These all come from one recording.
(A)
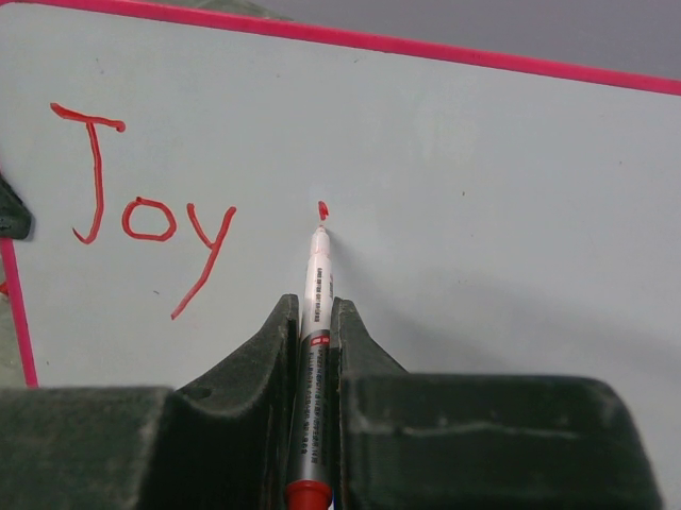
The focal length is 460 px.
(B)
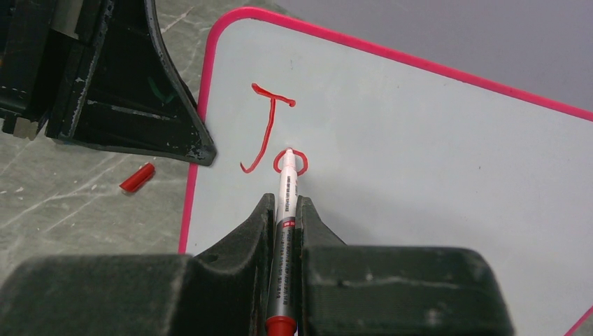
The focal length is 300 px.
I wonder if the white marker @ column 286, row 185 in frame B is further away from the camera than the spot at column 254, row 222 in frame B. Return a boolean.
true
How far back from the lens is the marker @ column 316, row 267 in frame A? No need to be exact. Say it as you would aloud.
seventeen centimetres
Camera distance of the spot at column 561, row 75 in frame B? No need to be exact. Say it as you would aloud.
forty-nine centimetres
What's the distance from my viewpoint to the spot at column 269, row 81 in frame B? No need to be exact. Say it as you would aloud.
nineteen centimetres
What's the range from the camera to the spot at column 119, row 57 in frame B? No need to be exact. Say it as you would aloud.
fourteen centimetres
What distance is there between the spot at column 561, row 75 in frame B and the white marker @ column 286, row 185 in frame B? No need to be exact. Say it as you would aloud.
fifty-seven centimetres
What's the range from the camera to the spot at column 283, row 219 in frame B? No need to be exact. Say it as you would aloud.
thirteen centimetres
